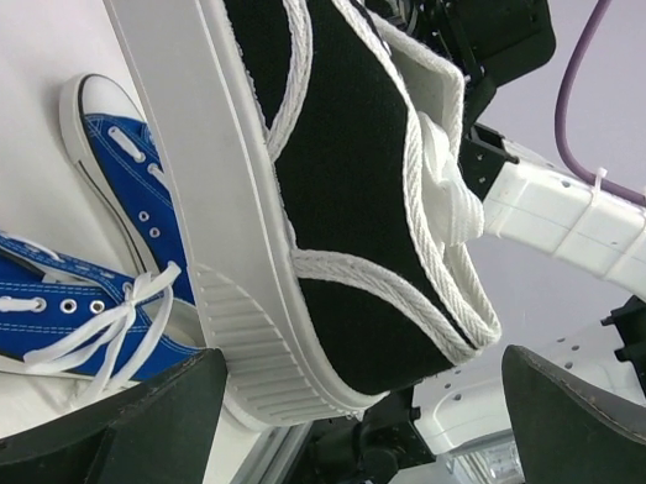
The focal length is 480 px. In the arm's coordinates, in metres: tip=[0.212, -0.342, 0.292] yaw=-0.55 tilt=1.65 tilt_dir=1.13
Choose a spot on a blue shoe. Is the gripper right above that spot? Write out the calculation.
Blue shoe: at (43, 311)
Where the gripper would land: (361, 359)
Offset right in the picture ~ -0.043 m
Offset up in the picture ~ 0.120 m
Picture right, in the arm's axes = (cos(yaw), sin(yaw)) = (cos(-0.55), sin(-0.55)) = (0.853, -0.523)
Picture up, in the arm's axes = (-sin(yaw), cos(yaw)) = (0.523, 0.853)
Move = offset right * picture right + offset up * picture up = -0.043 * (0.853, -0.523) + 0.120 * (0.523, 0.853) = (0.026, 0.125) m
New position = tip + move = (0.212, -0.342) + (0.026, 0.125) = (0.238, -0.217) m
Distance to move = sqrt(0.026**2 + 0.125**2) = 0.128 m
Lined up (within 0.02 m)? 0.128 >= 0.02, so no
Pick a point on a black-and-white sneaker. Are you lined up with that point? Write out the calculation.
Black-and-white sneaker: at (340, 295)
Where the gripper would land: (361, 359)
Offset right in the picture ~ -0.026 m
Offset up in the picture ~ 0.000 m
Picture right, in the arm's axes = (cos(yaw), sin(yaw)) = (cos(-0.55), sin(-0.55)) = (0.853, -0.523)
Picture up, in the arm's axes = (-sin(yaw), cos(yaw)) = (0.523, 0.853)
Move = offset right * picture right + offset up * picture up = -0.026 * (0.853, -0.523) + 0.000 * (0.523, 0.853) = (-0.022, 0.014) m
New position = tip + move = (0.212, -0.342) + (-0.022, 0.014) = (0.190, -0.328) m
Distance to move = sqrt((-0.022)**2 + 0.014**2) = 0.026 m
Lined up (within 0.02 m)? 0.026 >= 0.02, so no
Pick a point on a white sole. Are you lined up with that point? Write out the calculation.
White sole: at (201, 110)
Where the gripper would land: (361, 359)
Offset right in the picture ~ -0.080 m
Offset up in the picture ~ 0.017 m
Picture right, in the arm's axes = (cos(yaw), sin(yaw)) = (cos(-0.55), sin(-0.55)) = (0.853, -0.523)
Picture up, in the arm's axes = (-sin(yaw), cos(yaw)) = (0.523, 0.853)
Move = offset right * picture right + offset up * picture up = -0.080 * (0.853, -0.523) + 0.017 * (0.523, 0.853) = (-0.059, 0.056) m
New position = tip + move = (0.212, -0.342) + (-0.059, 0.056) = (0.153, -0.286) m
Distance to move = sqrt((-0.059)**2 + 0.056**2) = 0.081 m
Lined up (within 0.02 m)? 0.081 >= 0.02, so no
